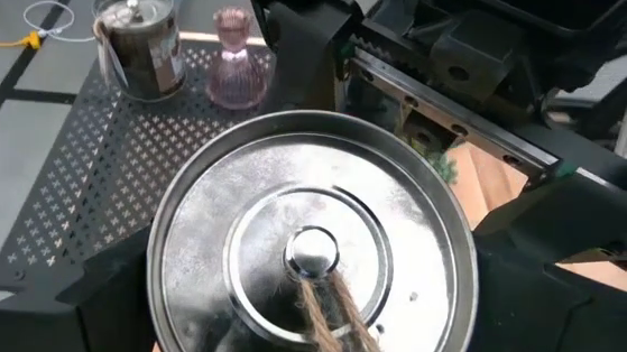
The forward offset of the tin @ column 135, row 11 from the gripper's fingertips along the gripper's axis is 27.5 centimetres.
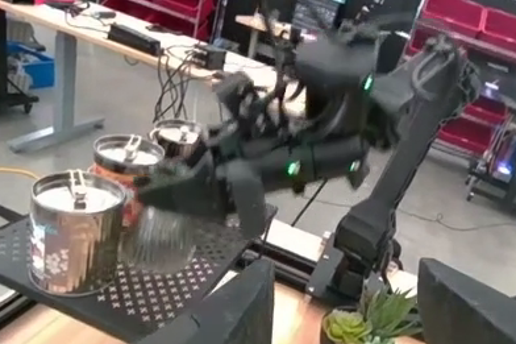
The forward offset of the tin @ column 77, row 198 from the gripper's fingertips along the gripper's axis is 25.5 centimetres.
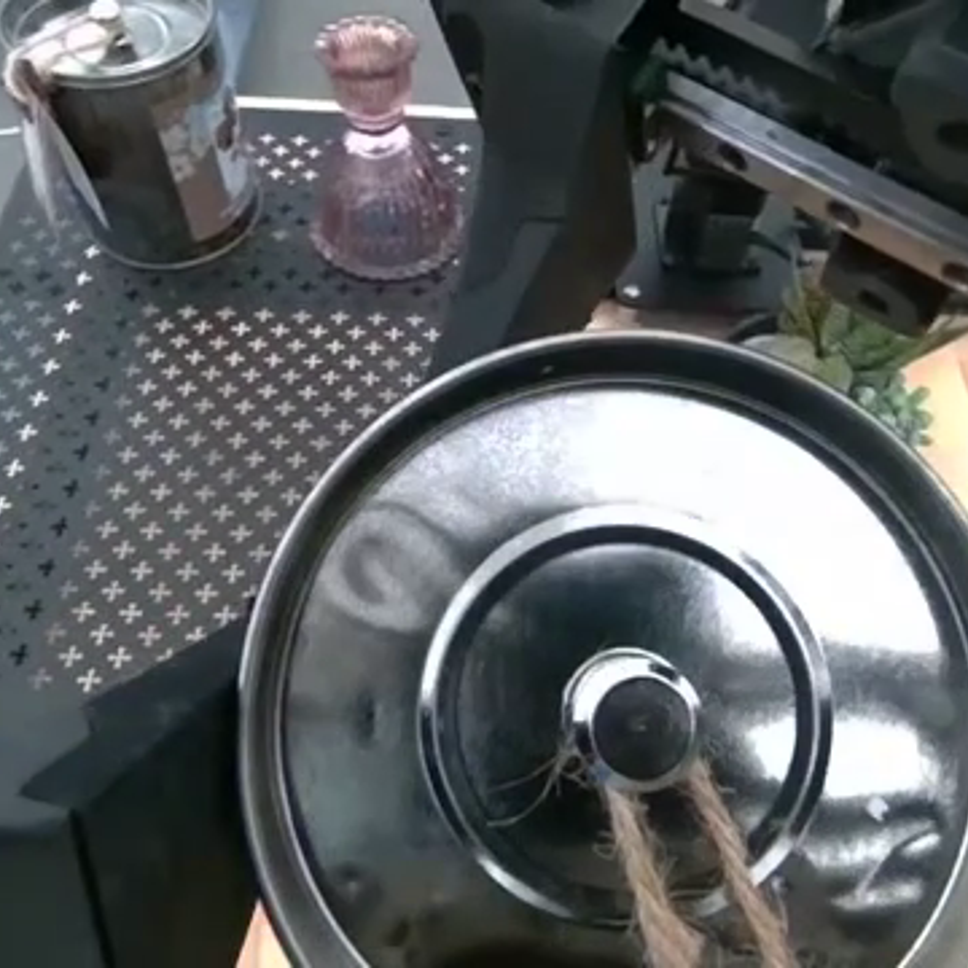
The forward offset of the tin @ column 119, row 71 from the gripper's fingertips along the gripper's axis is 24.9 centimetres.
